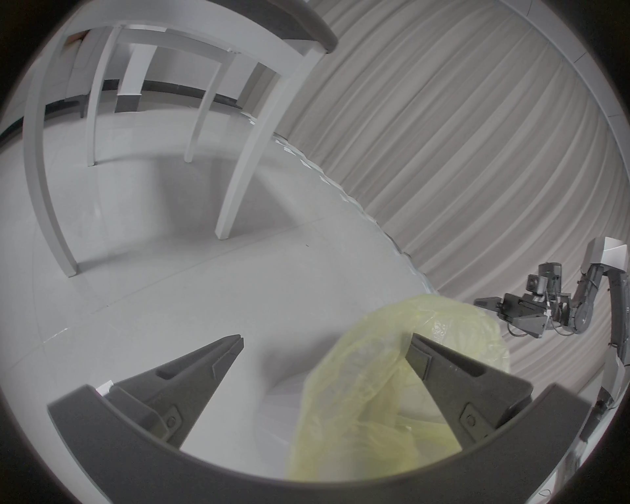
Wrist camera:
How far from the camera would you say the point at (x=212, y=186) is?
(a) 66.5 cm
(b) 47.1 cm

b

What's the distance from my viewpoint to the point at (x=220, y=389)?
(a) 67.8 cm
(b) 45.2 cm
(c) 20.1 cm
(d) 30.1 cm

c

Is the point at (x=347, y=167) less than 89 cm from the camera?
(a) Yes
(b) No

b

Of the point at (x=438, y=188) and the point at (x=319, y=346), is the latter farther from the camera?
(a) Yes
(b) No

b

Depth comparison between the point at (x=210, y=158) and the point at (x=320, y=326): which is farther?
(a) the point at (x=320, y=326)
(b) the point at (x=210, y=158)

b

